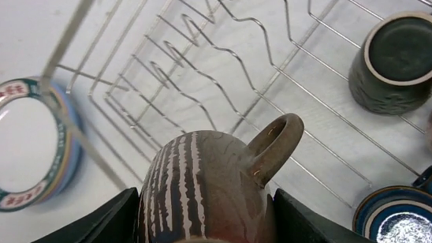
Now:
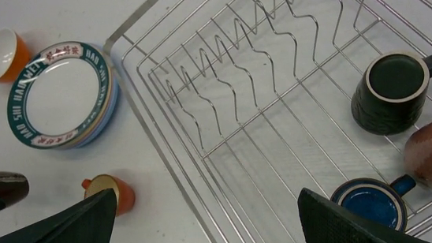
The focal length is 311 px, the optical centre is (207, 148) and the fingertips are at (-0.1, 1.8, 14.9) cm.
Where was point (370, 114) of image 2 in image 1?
[378, 99]
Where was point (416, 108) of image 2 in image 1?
out of view
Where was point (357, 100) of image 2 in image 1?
[357, 84]
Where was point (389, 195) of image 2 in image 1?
[431, 211]
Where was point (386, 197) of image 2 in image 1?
[429, 215]
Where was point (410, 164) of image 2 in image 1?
out of view
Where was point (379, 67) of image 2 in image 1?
[381, 40]
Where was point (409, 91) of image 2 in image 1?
[427, 65]
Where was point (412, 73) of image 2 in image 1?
[428, 41]
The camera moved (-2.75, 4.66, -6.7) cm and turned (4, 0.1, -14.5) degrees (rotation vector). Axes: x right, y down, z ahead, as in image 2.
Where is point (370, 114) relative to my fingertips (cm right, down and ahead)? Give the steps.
Same point in image 1: (378, 99)
Lens distortion: small
With the camera's turn undone = (378, 99) rotated by (-4, -0.1, 14.5) degrees = (381, 165)
Shift in y = 165 - 114 = 51 px
Pixels from centre = 165 - 148 = 17 px
Depth = (focal length * move down - pixels from centre * move ahead) / shift = (311 * 4.66 - 17 * (-6.7)) / 51 = (1449.26 - (-113.9)) / 51 = 1563.16 / 51 = 30.7 cm
Right of the camera ~ 16.3 cm
Down from the camera ~ -3.4 cm
Offset = (right, down, depth) - fingertips = (16.3, -3.4, 30.7) - (-0.1, 1.8, 14.9) = (16.4, -5.2, 15.8) cm
Between the fingers? no
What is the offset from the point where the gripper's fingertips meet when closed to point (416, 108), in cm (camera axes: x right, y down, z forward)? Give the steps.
Same point in image 1: out of view, so can't triangulate
Estimated depth ~ 28.1 cm
Right of the camera ~ 19.2 cm
Down from the camera ~ -3.7 cm
Offset = (right, down, depth) - fingertips = (19.2, -3.7, 28.1) - (-0.1, 1.8, 14.9) = (19.3, -5.5, 13.2) cm
Between the fingers? no
